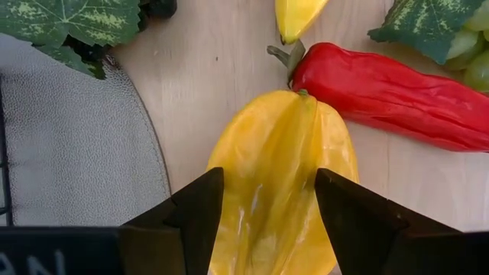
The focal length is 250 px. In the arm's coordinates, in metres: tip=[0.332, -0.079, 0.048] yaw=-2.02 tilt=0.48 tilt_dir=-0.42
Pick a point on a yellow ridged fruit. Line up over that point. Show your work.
Yellow ridged fruit: pixel (279, 153)
Where the gripper would land: (269, 183)
Gap right in the picture ≈ 0.004 m
Gap up in the picture ≈ 0.013 m
Picture right, in the arm's axes = (cos(yaw), sin(yaw)) = (cos(-2.02), sin(-2.02)) = (-0.434, -0.901)
Picture up, in the arm's axes = (-sin(yaw), cos(yaw)) = (0.901, -0.434)
Move = gap right · picture right + gap up · picture up = 0.004 · (-0.434, -0.901) + 0.013 · (0.901, -0.434) = (0.010, -0.009) m
Target = tip + move = (0.332, -0.079) + (0.010, -0.009) = (0.342, -0.088) m
Distance to move = √(0.010² + (-0.009)²) = 0.013 m
Lined up before the move (within 0.02 m)? 0.013 < 0.02, so yes
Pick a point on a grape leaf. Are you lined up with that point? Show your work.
Grape leaf: pixel (69, 22)
Where the gripper would land: (269, 183)
Gap right in the picture ≈ -0.089 m
Gap up in the picture ≈ 0.072 m
Picture right, in the arm's axes = (cos(yaw), sin(yaw)) = (cos(-2.02), sin(-2.02)) = (-0.434, -0.901)
Picture up, in the arm's axes = (-sin(yaw), cos(yaw)) = (0.901, -0.434)
Move = gap right · picture right + gap up · picture up = -0.089 · (-0.434, -0.901) + 0.072 · (0.901, -0.434) = (0.103, 0.049) m
Target = tip + move = (0.332, -0.079) + (0.103, 0.049) = (0.435, -0.030) m
Distance to move = √(0.103² + 0.049²) = 0.114 m
Lined up (within 0.02 m)? 0.114 ≥ 0.02, so no
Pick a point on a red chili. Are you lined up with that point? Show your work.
Red chili: pixel (382, 91)
Where the gripper would land: (269, 183)
Gap right in the picture ≈ 0.059 m
Gap up in the picture ≈ 0.045 m
Picture right, in the arm's axes = (cos(yaw), sin(yaw)) = (cos(-2.02), sin(-2.02)) = (-0.434, -0.901)
Picture up, in the arm's axes = (-sin(yaw), cos(yaw)) = (0.901, -0.434)
Move = gap right · picture right + gap up · picture up = 0.059 · (-0.434, -0.901) + 0.045 · (0.901, -0.434) = (0.015, -0.073) m
Target = tip + move = (0.332, -0.079) + (0.015, -0.073) = (0.347, -0.152) m
Distance to move = √(0.015² + (-0.073)²) = 0.075 m
Lined up (within 0.02 m)? 0.075 ≥ 0.02, so no
